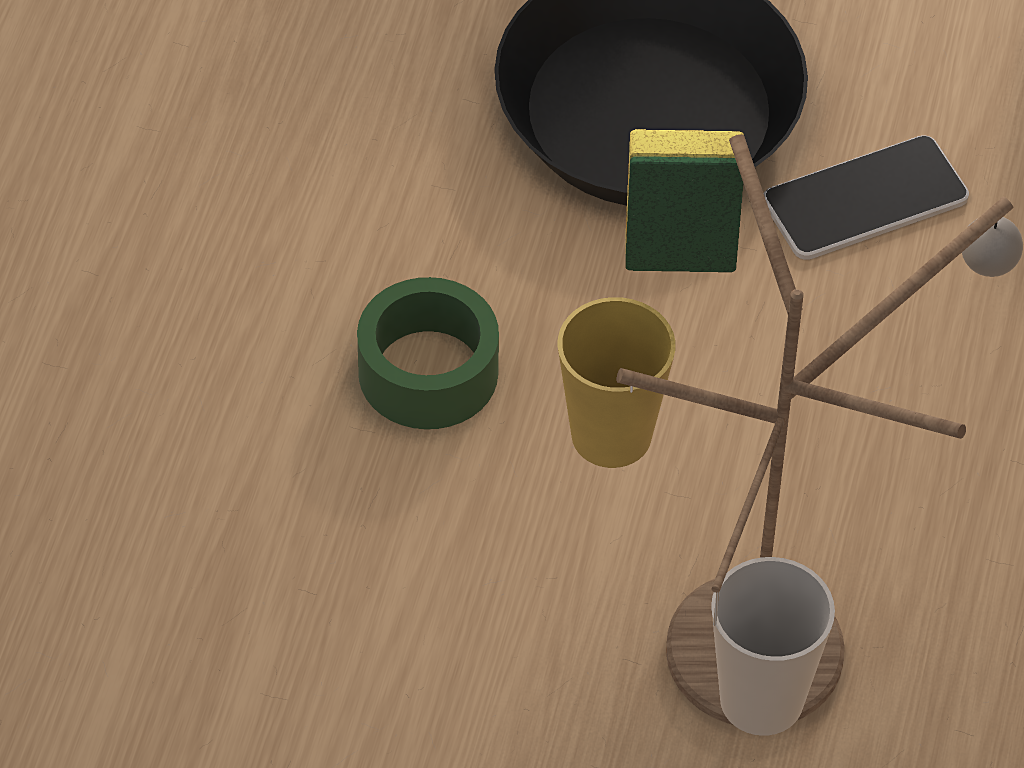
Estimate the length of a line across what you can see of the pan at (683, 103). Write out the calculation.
Real span ≈ 23.2 cm
Endpoints: (500, 103), (804, 103)
Apparent span = 804 - 500 = 304 px
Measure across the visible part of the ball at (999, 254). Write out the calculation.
Real span ≈ 2.9 cm
Endpoints: (983, 235), (1011, 268)
Apparent span = √((1011 - 983)² + (268 - 235)²) = 43 px
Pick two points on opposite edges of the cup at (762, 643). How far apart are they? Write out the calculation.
Real span ≈ 7.0 cm
Endpoints: (713, 627), (818, 662)
Apparent span = √((818 - 713)² + (662 - 627)²) = 111 px
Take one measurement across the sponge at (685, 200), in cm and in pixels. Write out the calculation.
Real span ≈ 7.2 cm
Endpoints: (627, 199), (741, 202)
Apparent span = √((741 - 627)² + (202 - 199)²) = 114 px
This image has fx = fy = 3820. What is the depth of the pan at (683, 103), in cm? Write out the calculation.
Distance = focal length · real span / apparent span = 3820 · 23.2 / 304 = 291.5 cm
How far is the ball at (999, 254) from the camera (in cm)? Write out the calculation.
Distance = focal length · real span / apparent span = 3820 · 2.9 / 43 = 257.6 cm
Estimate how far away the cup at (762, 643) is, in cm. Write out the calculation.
Distance = focal length · real span / apparent span = 3820 · 7.0 / 111 = 240.9 cm
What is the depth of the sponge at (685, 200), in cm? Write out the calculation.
Distance = focal length · real span / apparent span = 3820 · 7.2 / 114 = 241.3 cm
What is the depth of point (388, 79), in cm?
297.3
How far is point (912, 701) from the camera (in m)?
2.642
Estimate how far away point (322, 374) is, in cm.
280.3
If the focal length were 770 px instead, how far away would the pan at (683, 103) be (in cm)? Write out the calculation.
Distance = focal length · real span / apparent span = 770 · 23.2 / 304 = 58.8 cm
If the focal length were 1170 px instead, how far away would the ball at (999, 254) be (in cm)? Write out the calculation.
Distance = focal length · real span / apparent span = 1170 · 2.9 / 43 = 78.9 cm
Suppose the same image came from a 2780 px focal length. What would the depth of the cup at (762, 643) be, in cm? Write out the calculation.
Distance = focal length · real span / apparent span = 2780 · 7.0 / 111 = 175.3 cm
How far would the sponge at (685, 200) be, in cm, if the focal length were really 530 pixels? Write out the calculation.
Distance = focal length · real span / apparent span = 530 · 7.2 / 114 = 33.5 cm
